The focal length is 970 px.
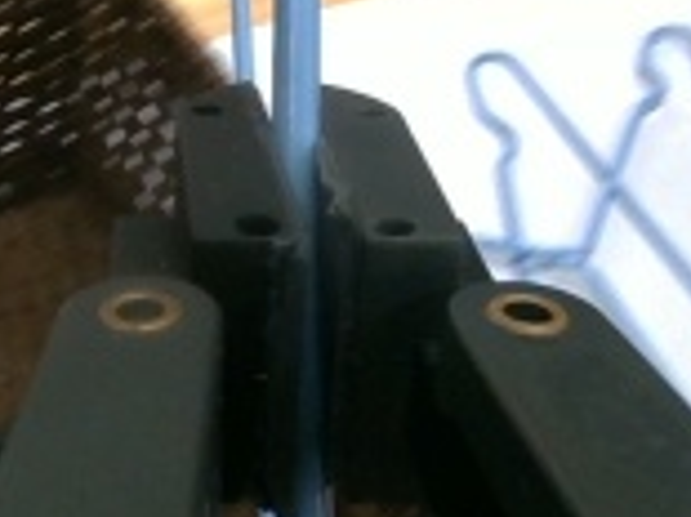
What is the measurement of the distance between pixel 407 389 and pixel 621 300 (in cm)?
35.2

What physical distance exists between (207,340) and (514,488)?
0.03 metres

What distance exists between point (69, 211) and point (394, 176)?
0.979 ft

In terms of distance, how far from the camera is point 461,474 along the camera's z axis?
0.278ft

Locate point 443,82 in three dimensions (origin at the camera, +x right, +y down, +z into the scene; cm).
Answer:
(4.8, -8.9, 50.0)

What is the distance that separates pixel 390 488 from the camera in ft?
0.31

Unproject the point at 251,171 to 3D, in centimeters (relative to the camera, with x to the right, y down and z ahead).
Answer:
(-1.0, -0.9, 9.9)

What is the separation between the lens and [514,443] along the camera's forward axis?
0.228ft

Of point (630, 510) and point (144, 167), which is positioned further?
point (144, 167)

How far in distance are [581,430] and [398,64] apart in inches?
17.65

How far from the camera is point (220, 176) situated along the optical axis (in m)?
0.10

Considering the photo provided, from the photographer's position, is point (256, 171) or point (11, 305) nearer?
point (256, 171)

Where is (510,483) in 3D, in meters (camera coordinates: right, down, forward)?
(0.011, 0.016, 0.070)

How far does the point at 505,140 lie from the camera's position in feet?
1.58

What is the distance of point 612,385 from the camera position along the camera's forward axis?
0.07 metres

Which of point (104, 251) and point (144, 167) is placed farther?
point (104, 251)

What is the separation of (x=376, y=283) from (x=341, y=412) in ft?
0.04

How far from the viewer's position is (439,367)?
84mm

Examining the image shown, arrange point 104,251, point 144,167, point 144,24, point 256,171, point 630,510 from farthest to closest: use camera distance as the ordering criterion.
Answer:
point 104,251 → point 144,167 → point 144,24 → point 256,171 → point 630,510

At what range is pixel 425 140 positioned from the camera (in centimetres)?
46.6

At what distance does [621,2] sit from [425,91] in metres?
0.17

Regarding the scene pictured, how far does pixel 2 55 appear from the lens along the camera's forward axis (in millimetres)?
338

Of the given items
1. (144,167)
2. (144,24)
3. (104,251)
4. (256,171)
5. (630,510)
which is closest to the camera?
(630,510)
